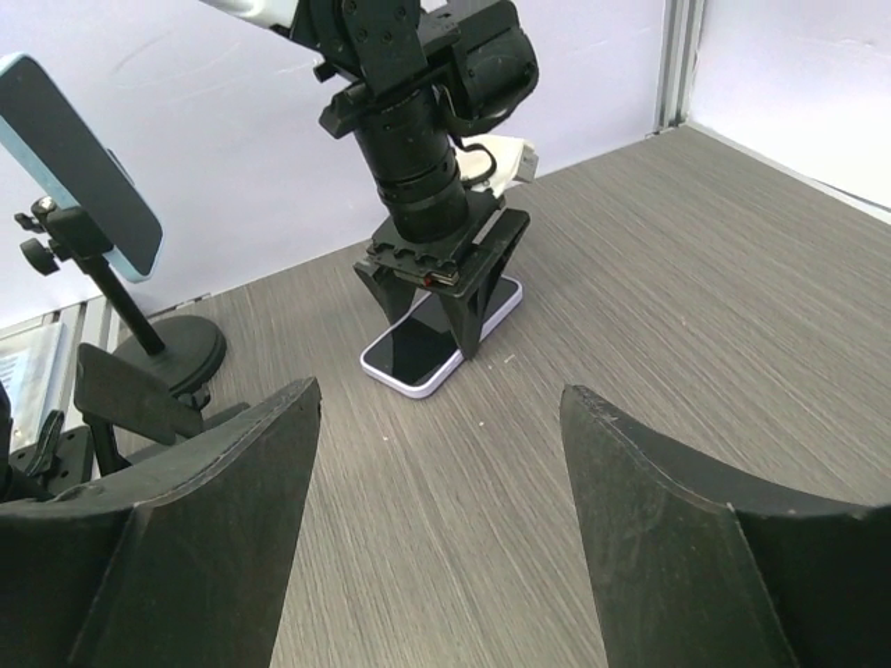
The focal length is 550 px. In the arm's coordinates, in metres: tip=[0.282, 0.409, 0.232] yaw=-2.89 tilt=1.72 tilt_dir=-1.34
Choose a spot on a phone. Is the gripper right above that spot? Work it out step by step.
Phone: at (412, 358)
Going straight down, the gripper lands at: (499, 665)
Gap right in the picture ≈ -0.054 m
Gap up in the picture ≈ 0.223 m
Picture right, in the arm's axes = (cos(yaw), sin(yaw)) = (cos(-2.89), sin(-2.89)) = (-0.969, -0.249)
Picture up, in the arm's axes = (-sin(yaw), cos(yaw)) = (0.249, -0.969)
Move = gap right × picture right + gap up × picture up = -0.054 × (-0.969, -0.249) + 0.223 × (0.249, -0.969) = (0.108, -0.203) m
New position = tip + move = (0.282, 0.409) + (0.108, -0.203) = (0.390, 0.206) m
Length of the move = √(0.108² + (-0.203)²) = 0.230 m
Lined up (within 0.02 m)? 0.230 ≥ 0.02, so no
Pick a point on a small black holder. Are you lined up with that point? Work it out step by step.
Small black holder: at (181, 351)
Going straight down, the gripper lands at: (499, 665)
Gap right in the picture ≈ -0.270 m
Gap up in the picture ≈ 0.259 m
Picture right, in the arm's axes = (cos(yaw), sin(yaw)) = (cos(-2.89), sin(-2.89)) = (-0.969, -0.249)
Picture up, in the arm's axes = (-sin(yaw), cos(yaw)) = (0.249, -0.969)
Move = gap right × picture right + gap up × picture up = -0.270 × (-0.969, -0.249) + 0.259 × (0.249, -0.969) = (0.326, -0.184) m
New position = tip + move = (0.282, 0.409) + (0.326, -0.184) = (0.608, 0.225) m
Length of the move = √(0.326² + (-0.184)²) = 0.374 m
Lined up (within 0.02 m)? 0.374 ≥ 0.02, so no
